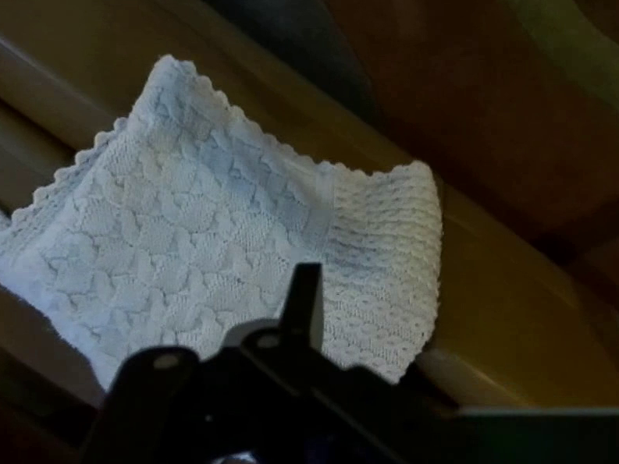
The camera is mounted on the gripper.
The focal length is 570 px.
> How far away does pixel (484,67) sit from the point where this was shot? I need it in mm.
1168 millimeters
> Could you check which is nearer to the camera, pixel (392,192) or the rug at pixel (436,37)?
pixel (392,192)
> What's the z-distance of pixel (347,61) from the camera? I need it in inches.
49.1 inches
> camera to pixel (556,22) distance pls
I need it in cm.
108.8 centimeters
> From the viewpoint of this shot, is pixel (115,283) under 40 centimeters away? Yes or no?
no
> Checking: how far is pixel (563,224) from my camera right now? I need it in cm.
126.8 centimeters
